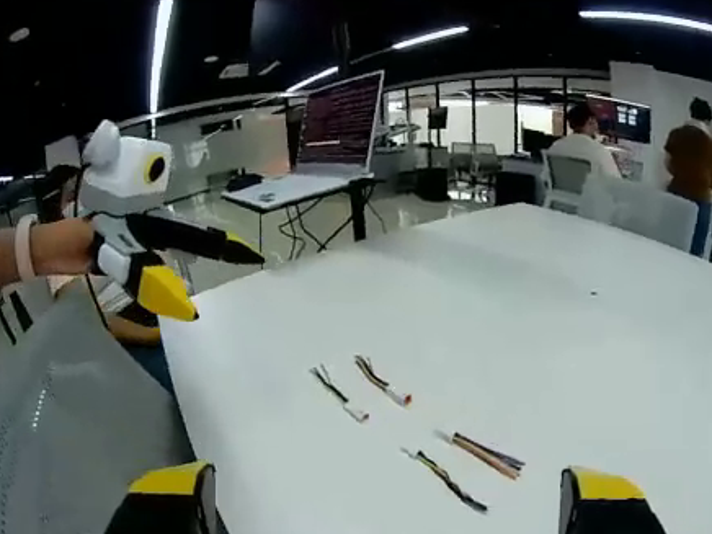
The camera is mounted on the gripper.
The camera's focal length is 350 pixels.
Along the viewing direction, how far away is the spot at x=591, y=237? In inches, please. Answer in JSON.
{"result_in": 30.7}
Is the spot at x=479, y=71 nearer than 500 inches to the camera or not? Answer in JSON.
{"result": true}
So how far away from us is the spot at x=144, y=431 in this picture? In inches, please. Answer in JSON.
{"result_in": 9.5}
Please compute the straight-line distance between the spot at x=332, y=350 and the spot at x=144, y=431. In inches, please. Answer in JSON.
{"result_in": 9.3}
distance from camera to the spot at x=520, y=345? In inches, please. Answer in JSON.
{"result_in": 14.7}
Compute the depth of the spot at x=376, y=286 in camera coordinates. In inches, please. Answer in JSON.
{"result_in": 22.3}
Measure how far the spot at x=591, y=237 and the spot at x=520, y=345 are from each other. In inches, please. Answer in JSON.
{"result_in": 24.7}
